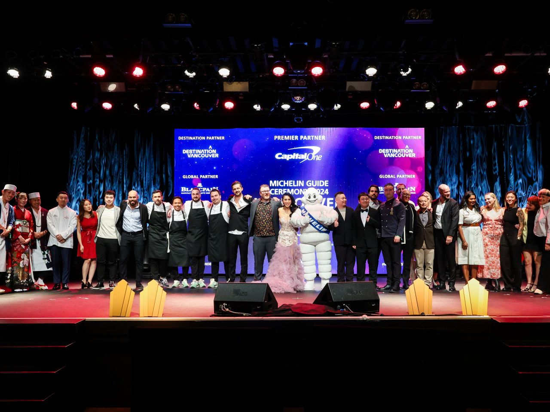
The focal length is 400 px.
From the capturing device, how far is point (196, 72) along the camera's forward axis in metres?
6.88

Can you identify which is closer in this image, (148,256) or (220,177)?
(148,256)

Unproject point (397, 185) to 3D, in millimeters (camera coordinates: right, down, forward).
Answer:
(2475, -422, 8016)

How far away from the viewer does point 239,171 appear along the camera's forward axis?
8.73 metres

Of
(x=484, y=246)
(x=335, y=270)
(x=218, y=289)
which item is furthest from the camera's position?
(x=335, y=270)

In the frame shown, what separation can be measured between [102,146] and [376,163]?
20.0 feet

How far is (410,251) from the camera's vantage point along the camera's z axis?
21.5ft

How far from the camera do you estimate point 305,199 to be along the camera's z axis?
6375 mm

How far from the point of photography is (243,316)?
2922 mm

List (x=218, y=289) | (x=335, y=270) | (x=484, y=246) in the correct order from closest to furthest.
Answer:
(x=218, y=289) → (x=484, y=246) → (x=335, y=270)

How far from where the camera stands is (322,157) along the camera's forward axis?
8750 millimetres

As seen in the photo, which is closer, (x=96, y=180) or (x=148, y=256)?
(x=148, y=256)

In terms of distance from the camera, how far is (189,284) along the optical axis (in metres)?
7.29

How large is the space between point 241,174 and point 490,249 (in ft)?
16.5

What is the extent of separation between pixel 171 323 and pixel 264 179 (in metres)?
6.38

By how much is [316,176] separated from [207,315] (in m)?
4.99

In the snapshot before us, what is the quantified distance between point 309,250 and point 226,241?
151 cm

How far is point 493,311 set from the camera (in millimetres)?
4672

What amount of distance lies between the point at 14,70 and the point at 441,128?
8363 millimetres

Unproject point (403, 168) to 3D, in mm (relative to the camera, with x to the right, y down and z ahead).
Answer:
(2810, -814, 8672)

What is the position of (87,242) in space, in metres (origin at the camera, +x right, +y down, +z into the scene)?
(-3.18, 0.62, 6.71)

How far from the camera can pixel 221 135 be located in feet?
28.8

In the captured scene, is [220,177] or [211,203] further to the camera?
[220,177]
